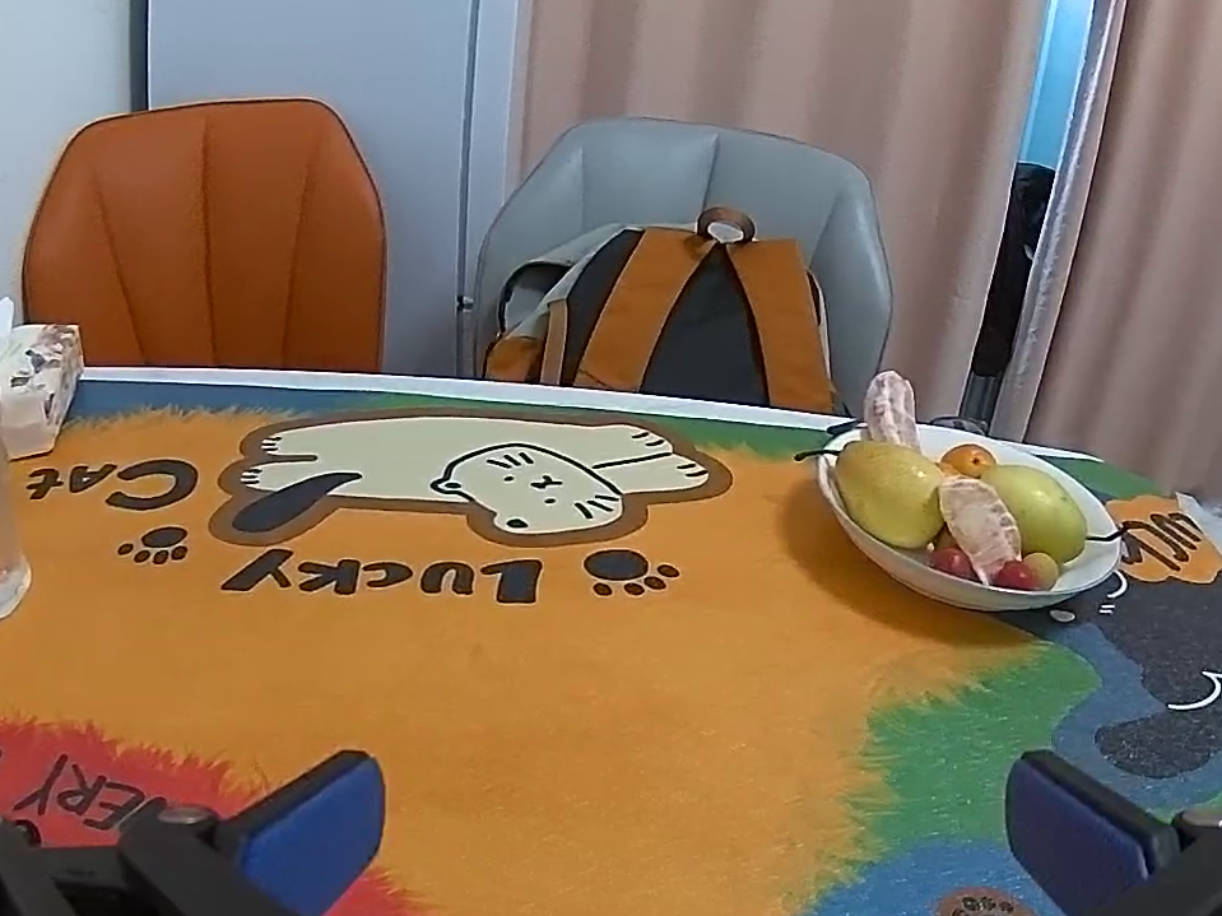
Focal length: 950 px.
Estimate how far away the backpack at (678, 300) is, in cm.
104.9
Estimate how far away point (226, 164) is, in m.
1.064
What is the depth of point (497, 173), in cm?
122.1
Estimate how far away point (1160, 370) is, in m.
1.934
